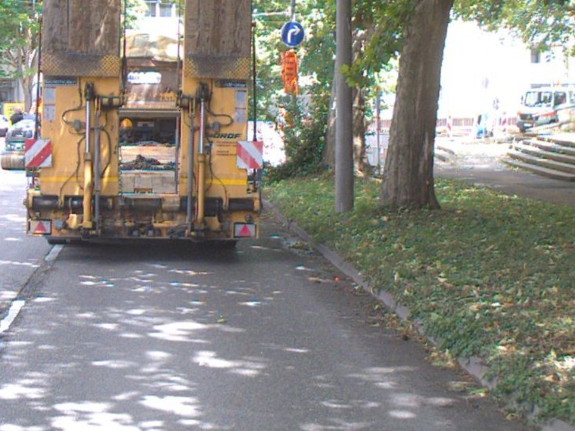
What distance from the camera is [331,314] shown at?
34.6ft

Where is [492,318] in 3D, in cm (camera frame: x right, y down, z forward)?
(137, 65, 880)

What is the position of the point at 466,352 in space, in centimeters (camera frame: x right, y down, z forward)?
(113, 83, 836)

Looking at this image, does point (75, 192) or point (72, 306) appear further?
point (75, 192)

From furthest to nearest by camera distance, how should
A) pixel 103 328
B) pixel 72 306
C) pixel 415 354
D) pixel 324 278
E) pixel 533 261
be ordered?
pixel 324 278 → pixel 533 261 → pixel 72 306 → pixel 103 328 → pixel 415 354

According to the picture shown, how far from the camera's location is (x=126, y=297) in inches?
440

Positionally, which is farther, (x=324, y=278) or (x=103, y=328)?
(x=324, y=278)

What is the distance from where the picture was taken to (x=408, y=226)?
50.1ft

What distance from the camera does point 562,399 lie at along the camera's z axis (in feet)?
21.7

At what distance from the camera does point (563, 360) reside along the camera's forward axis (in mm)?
7369

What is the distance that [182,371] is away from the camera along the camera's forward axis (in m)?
7.96

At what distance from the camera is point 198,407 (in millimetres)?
6952

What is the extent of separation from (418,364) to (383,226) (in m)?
7.11

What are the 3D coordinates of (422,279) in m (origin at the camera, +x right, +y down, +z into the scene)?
(1.14, 0.51, 11.05)

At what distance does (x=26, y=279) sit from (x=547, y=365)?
20.3ft

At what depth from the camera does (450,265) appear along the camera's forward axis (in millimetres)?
11535

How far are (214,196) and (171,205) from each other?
499 mm

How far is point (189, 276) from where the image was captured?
12917 millimetres

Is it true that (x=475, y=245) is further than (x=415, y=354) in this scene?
Yes

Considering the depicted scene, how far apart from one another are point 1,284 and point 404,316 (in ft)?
12.5

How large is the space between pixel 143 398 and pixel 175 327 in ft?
8.25

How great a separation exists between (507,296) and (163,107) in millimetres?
15530

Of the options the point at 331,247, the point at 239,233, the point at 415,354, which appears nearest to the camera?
the point at 415,354
